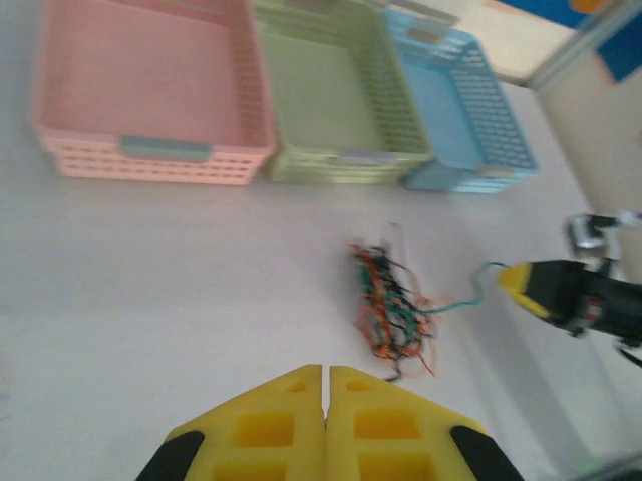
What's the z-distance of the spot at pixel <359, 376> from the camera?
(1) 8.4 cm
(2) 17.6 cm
(1)

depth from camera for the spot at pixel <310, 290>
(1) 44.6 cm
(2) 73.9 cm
(1)

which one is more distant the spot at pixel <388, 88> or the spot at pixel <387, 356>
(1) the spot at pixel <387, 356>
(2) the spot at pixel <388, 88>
(2)

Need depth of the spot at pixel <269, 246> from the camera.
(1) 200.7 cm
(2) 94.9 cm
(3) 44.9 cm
(3)

